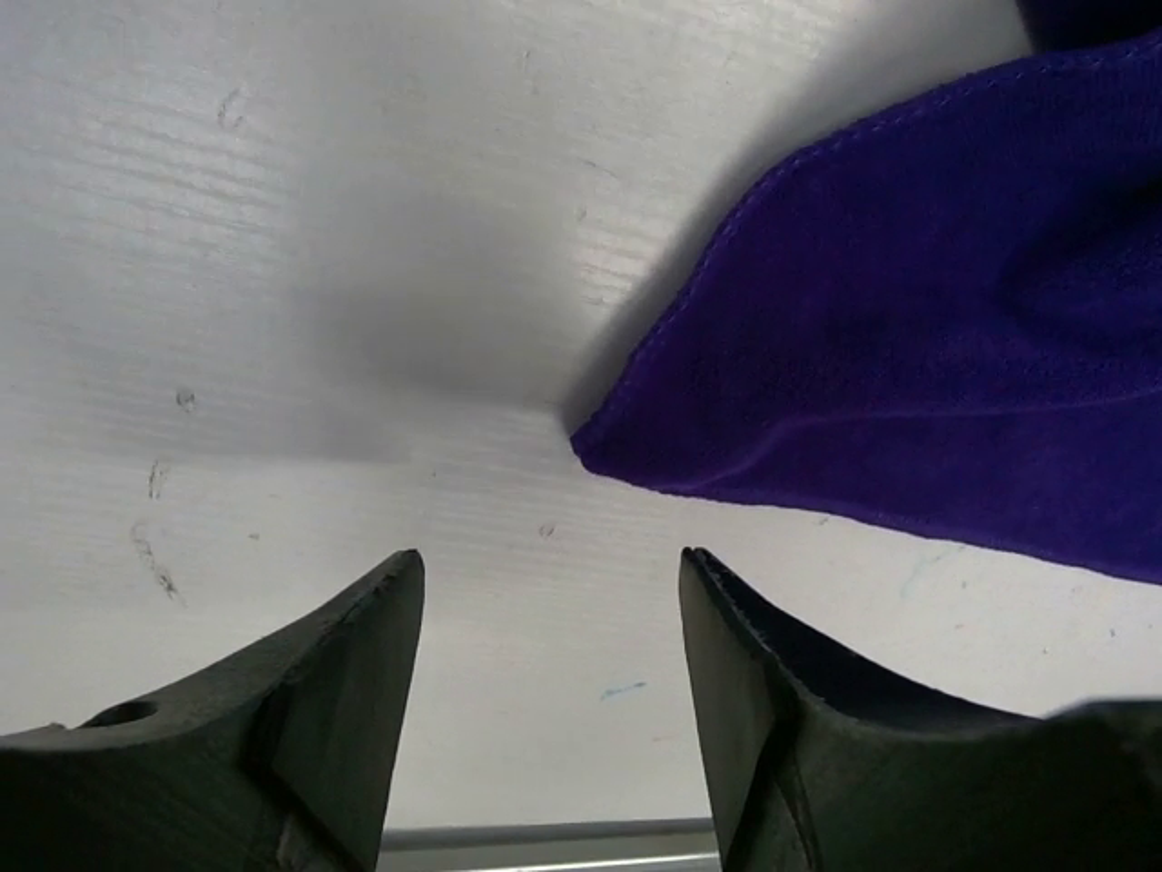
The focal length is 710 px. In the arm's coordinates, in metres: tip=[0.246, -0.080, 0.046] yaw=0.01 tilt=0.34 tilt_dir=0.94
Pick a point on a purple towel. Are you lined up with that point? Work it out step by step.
Purple towel: at (910, 340)
Spot straight below the gripper: (527, 458)
Error right in the picture ≈ 0.096 m
Error up in the picture ≈ 0.028 m
Picture right, in the arm's axes = (cos(yaw), sin(yaw)) = (cos(0.01), sin(0.01)) = (1.000, 0.010)
Picture up, in the arm's axes = (-sin(yaw), cos(yaw)) = (-0.010, 1.000)
Move = error right × picture right + error up × picture up = 0.096 × (1.000, 0.010) + 0.028 × (-0.010, 1.000) = (0.096, 0.029) m
Goal = tip + move = (0.246, -0.080) + (0.096, 0.029) = (0.342, -0.051) m
Distance to move = √(0.096² + 0.029²) = 0.100 m
Lined up (within 0.02 m)? 0.100 ≥ 0.02, so no
